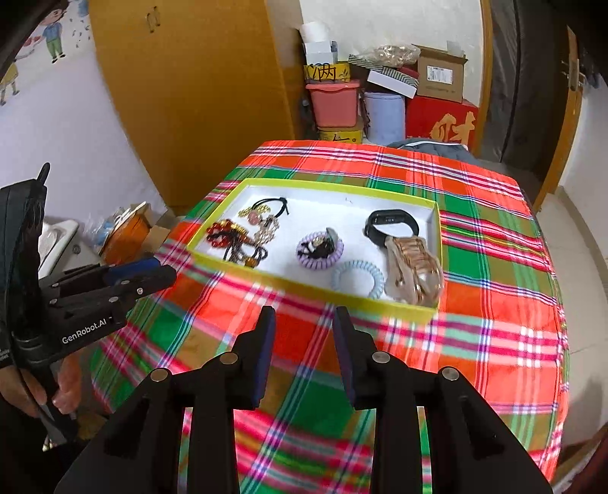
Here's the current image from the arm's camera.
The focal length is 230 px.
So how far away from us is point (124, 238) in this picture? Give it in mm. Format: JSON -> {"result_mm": 700}
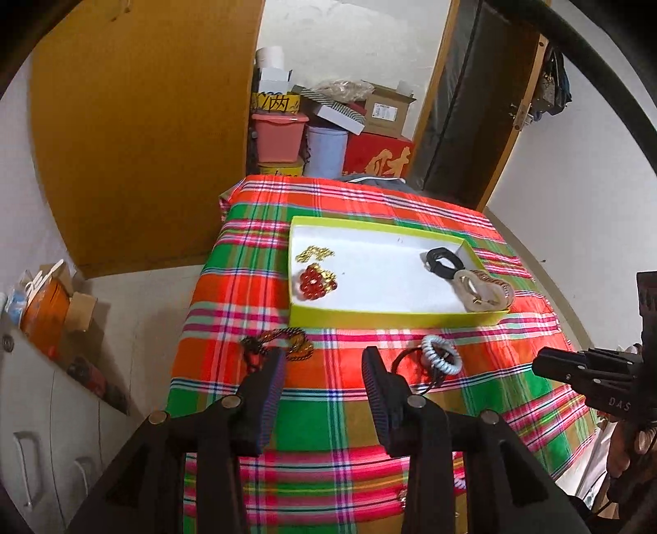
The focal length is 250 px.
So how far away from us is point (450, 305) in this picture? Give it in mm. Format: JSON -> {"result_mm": 297}
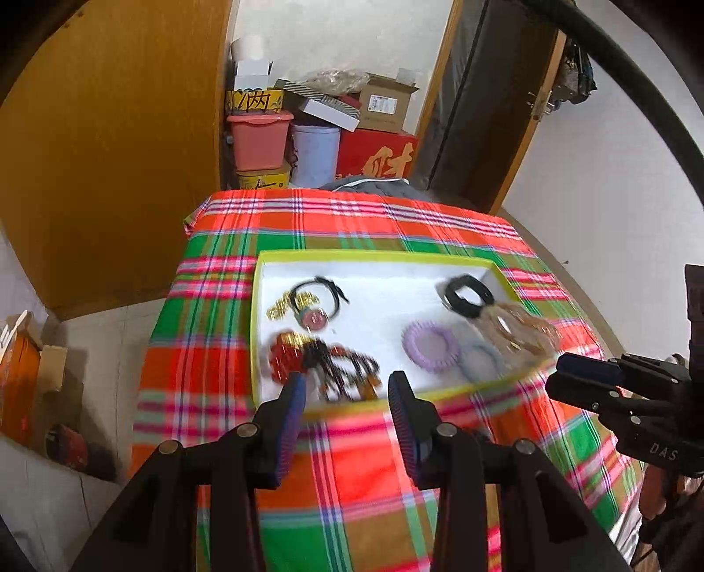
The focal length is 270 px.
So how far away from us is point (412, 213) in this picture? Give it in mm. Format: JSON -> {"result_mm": 414}
